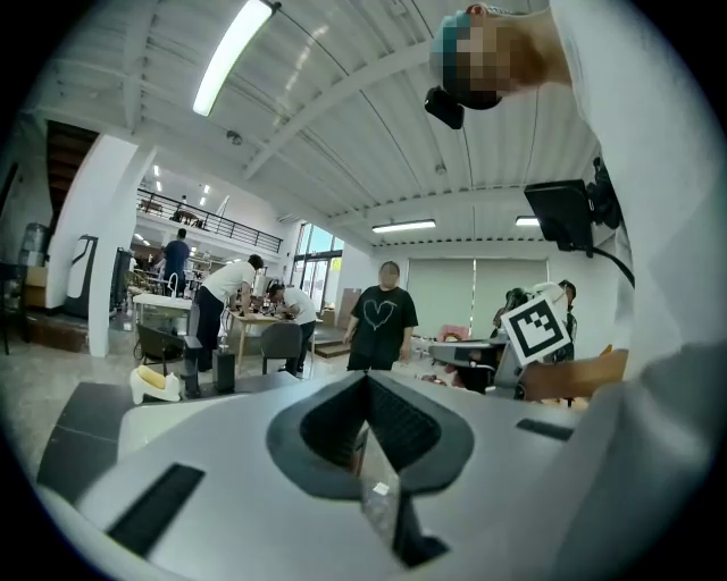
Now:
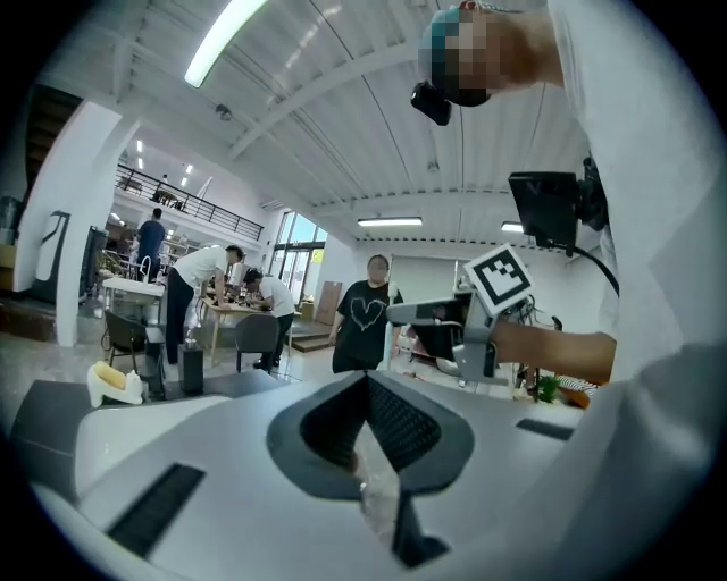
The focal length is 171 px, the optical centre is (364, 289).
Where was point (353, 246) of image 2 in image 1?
[370, 252]
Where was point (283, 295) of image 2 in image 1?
[305, 304]
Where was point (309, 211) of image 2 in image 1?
[324, 222]
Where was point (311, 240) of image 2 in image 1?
[329, 249]
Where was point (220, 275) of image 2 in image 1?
[247, 288]
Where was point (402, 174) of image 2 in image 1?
[411, 178]
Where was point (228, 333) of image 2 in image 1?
[254, 341]
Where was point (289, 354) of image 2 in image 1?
[312, 360]
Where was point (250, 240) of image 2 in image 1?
[270, 252]
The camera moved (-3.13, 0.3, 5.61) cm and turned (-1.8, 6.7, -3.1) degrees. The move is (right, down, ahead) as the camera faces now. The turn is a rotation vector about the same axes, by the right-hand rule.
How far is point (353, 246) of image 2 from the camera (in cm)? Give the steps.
Same point in image 1: (370, 252)
Lens distortion: small
Corrected for the turn = (370, 252) rotated by (1.8, -6.7, 3.1) degrees = (352, 246)
Shift in x = 352 - 353 = -1 px, too small to triangulate
Estimated depth ~ 460.1 cm
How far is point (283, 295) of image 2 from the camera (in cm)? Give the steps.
Same point in image 1: (305, 304)
Lens distortion: small
Corrected for the turn = (305, 304) rotated by (1.8, -6.7, 3.1) degrees = (281, 295)
Shift in x = 281 - 283 = -2 px, too small to triangulate
Estimated depth ~ 195.6 cm
